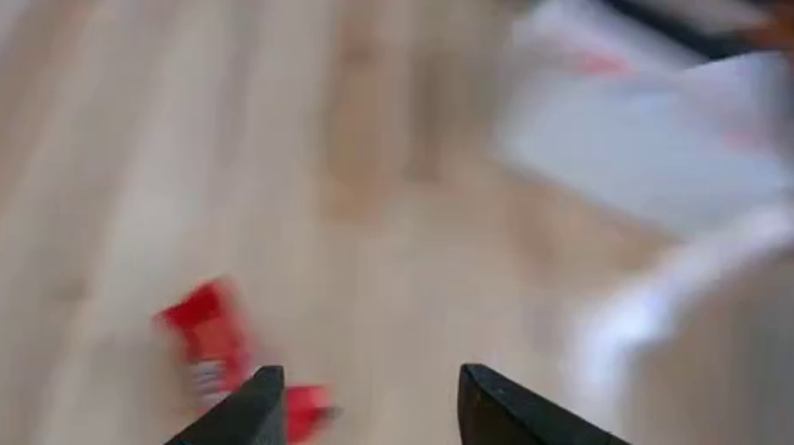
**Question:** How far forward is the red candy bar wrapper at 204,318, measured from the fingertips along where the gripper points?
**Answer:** Approx. 11.4 cm.

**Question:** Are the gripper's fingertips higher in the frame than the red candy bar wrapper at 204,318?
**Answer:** No.

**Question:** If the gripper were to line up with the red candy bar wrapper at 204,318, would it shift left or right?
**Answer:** My answer: left.

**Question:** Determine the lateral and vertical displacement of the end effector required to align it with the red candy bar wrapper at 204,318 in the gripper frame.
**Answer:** Go 6.3 cm left and 3.0 cm down.

